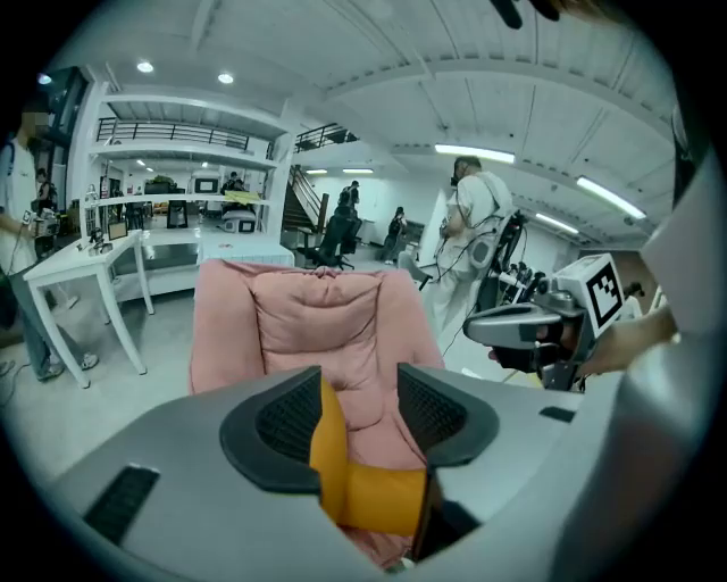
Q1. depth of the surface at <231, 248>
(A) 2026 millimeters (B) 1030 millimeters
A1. B

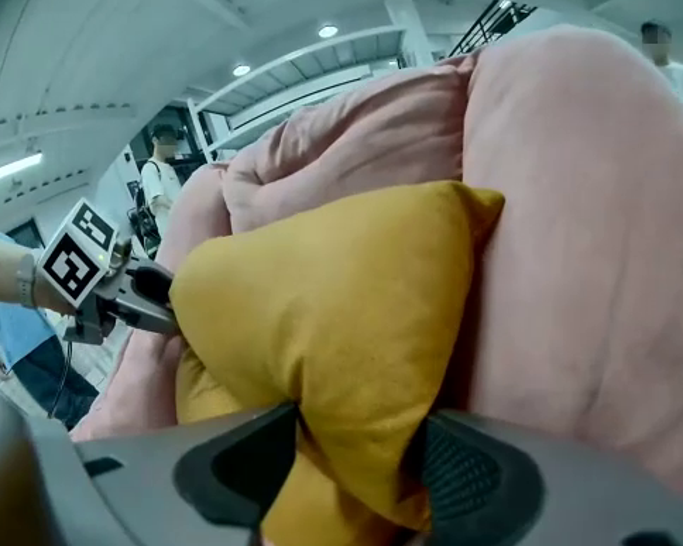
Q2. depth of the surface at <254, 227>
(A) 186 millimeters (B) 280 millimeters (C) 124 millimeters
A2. B

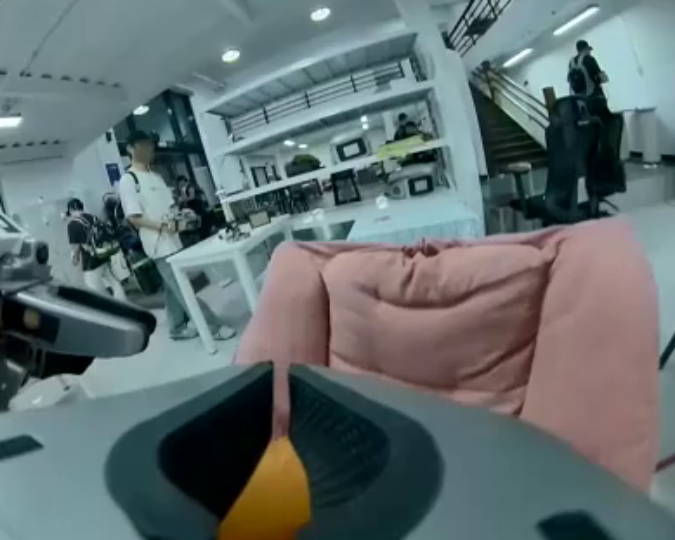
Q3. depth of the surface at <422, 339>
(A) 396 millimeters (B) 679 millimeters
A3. A

